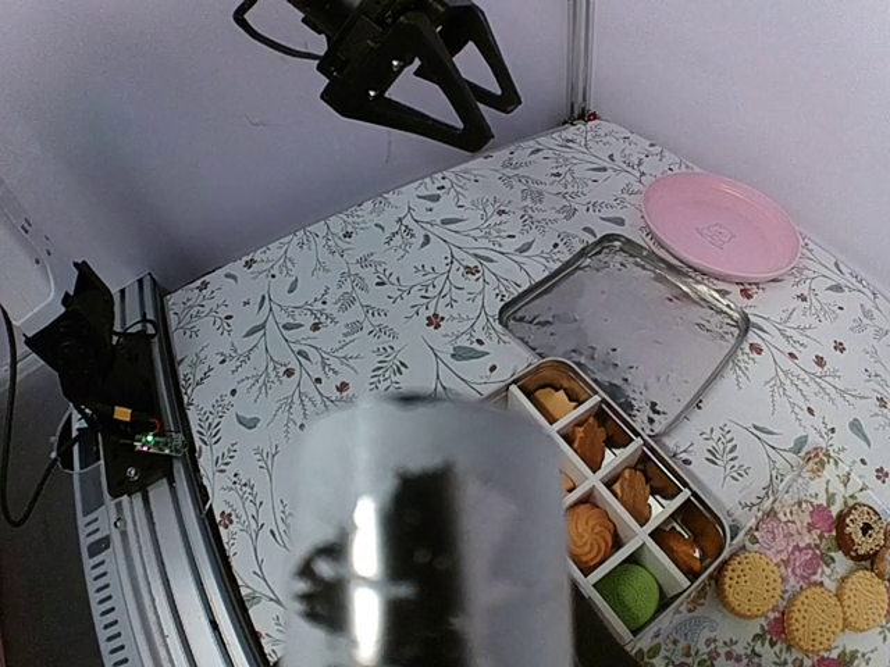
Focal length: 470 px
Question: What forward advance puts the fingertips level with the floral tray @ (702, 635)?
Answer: 6.2 centimetres

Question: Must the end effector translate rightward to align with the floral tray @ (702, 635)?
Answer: Yes

